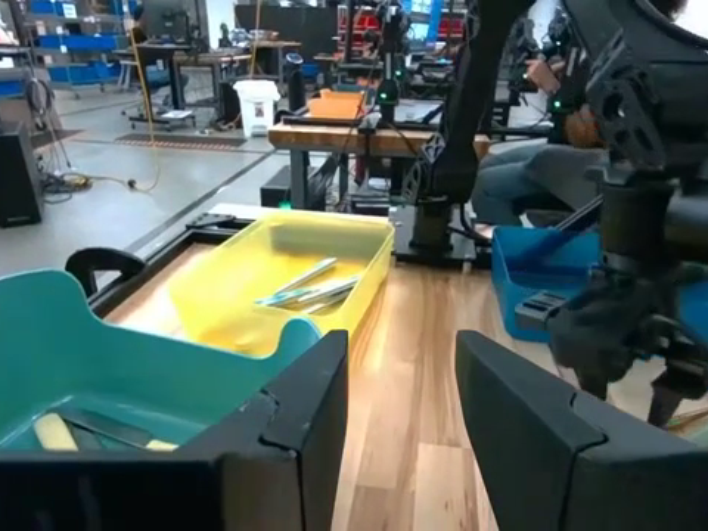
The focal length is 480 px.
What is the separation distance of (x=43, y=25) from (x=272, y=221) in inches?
221.38

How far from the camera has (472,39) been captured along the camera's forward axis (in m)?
0.509

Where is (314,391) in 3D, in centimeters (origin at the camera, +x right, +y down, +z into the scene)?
(-0.6, 1.9, 7.3)

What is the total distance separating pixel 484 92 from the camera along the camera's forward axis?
0.555 m

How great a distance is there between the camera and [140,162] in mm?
4350

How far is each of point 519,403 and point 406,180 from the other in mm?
640

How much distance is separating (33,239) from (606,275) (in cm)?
319.9

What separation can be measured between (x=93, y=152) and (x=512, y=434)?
529.6cm

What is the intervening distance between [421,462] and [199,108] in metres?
5.631

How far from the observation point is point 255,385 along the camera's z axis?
36.0cm

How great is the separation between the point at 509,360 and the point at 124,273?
607mm

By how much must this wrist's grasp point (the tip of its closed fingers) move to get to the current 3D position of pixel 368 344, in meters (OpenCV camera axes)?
(0.003, 0.064, 0.400)

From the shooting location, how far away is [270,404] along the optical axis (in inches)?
2.69

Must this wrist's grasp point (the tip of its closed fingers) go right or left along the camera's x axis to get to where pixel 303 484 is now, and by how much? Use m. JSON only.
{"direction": "left", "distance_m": 0.019}

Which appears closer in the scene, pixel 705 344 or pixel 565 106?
pixel 705 344

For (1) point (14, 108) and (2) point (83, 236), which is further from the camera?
(1) point (14, 108)

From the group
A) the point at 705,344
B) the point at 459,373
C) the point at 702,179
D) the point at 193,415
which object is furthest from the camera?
the point at 193,415

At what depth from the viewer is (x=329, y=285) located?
0.611 m

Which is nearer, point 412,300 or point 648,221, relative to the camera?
point 648,221

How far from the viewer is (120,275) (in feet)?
1.993

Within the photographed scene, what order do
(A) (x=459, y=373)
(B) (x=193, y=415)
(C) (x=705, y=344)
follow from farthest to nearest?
(B) (x=193, y=415) → (C) (x=705, y=344) → (A) (x=459, y=373)

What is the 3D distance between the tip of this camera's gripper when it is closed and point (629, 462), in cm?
6.2

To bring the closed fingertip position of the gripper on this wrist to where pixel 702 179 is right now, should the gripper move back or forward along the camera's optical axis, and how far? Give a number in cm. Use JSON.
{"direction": "forward", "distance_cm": 15.9}

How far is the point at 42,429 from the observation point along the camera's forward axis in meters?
0.366

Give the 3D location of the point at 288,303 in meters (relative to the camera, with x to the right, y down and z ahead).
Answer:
(-0.078, 0.045, 0.574)

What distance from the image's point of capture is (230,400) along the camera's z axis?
37.7 centimetres

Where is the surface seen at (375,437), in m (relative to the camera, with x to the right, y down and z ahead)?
(0.018, 0.141, 0.388)
